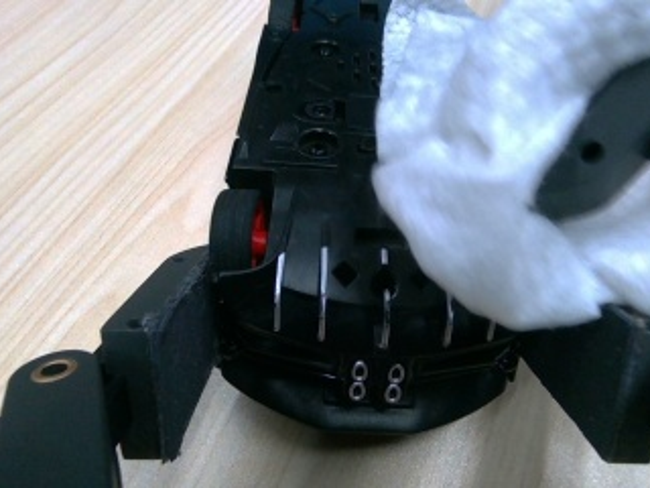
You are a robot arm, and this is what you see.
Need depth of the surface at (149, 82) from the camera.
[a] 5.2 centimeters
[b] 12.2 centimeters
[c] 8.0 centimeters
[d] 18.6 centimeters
d
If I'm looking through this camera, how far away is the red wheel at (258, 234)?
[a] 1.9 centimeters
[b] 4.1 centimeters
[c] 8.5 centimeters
c
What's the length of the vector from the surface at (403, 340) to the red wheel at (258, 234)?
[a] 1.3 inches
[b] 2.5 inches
a
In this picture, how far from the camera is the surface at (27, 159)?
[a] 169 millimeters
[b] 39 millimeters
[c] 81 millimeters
a
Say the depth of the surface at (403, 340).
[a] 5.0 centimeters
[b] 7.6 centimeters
b
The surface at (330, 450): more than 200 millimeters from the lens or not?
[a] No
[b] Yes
a
